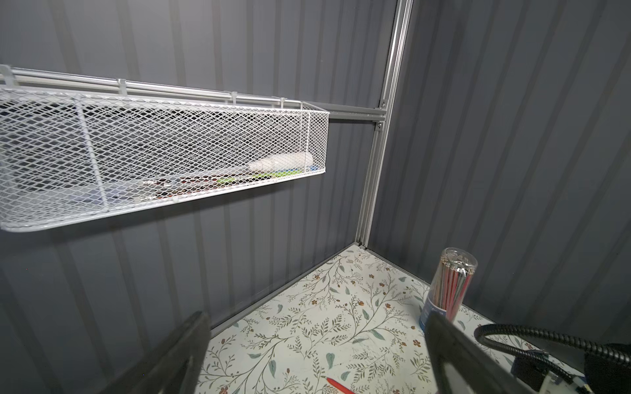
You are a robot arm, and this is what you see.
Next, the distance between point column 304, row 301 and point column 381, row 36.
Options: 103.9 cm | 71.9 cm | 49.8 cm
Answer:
71.9 cm
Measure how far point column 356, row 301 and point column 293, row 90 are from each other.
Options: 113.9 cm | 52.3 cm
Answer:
52.3 cm
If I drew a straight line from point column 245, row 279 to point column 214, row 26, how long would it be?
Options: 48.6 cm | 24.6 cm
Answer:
48.6 cm
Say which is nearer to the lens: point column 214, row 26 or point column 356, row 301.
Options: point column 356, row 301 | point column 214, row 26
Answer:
point column 214, row 26
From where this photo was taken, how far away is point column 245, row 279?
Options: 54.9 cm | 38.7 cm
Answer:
54.9 cm
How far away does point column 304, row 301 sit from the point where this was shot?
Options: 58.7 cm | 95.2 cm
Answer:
58.7 cm
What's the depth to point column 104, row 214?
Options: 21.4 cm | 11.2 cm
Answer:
21.4 cm
